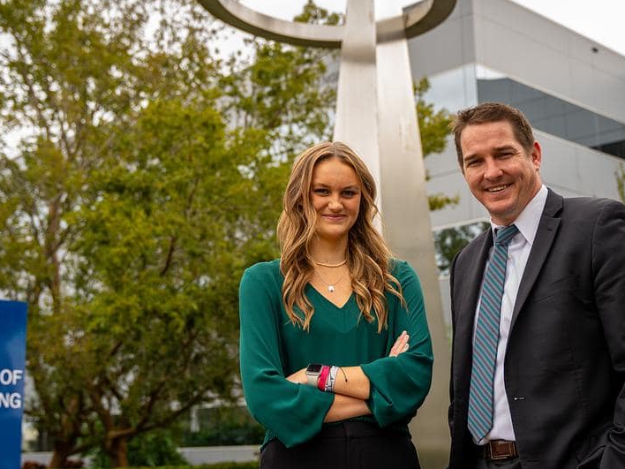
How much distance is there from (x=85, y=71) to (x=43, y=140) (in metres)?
1.34

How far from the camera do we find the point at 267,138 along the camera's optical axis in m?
15.2

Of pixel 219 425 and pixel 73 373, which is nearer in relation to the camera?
pixel 73 373

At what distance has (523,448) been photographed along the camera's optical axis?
248cm

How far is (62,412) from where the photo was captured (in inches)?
643

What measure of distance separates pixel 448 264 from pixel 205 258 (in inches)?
451

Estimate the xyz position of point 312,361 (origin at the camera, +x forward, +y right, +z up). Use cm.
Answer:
(277, 0, -38)

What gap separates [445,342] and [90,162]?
10.8 metres

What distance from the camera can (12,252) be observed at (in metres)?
14.9

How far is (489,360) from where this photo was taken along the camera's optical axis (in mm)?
2704

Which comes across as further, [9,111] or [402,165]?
[9,111]

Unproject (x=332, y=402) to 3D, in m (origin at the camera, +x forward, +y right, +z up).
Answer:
(2.63, 0.06, -0.48)

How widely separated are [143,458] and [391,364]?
57.6 feet

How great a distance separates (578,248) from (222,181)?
1094 cm

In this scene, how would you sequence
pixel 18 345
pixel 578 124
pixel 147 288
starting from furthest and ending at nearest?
pixel 578 124 > pixel 147 288 > pixel 18 345

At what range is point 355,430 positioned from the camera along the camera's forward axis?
2654mm

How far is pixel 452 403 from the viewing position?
2853 millimetres

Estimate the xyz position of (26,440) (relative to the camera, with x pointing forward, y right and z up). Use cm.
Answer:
(3392, -1016, -735)

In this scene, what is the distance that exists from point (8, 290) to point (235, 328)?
187 inches

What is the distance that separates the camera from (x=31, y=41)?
52.1 feet

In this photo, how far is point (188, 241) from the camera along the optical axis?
12930 mm

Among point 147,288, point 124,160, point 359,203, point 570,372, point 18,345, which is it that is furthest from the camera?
point 124,160

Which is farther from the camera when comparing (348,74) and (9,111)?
(9,111)
